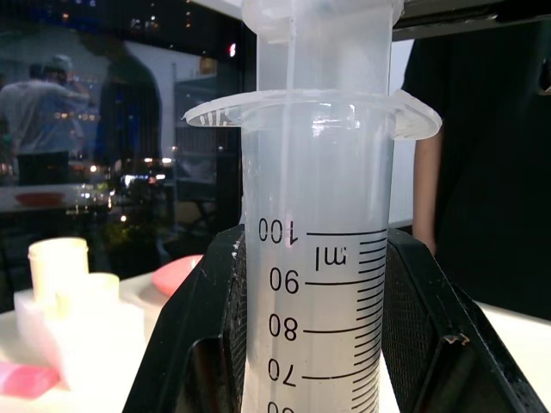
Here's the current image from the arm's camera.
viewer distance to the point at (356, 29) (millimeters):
72
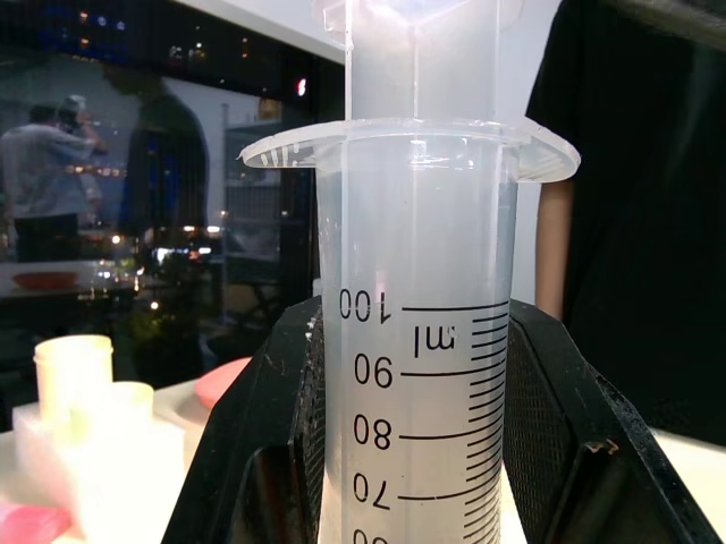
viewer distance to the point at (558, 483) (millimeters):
61
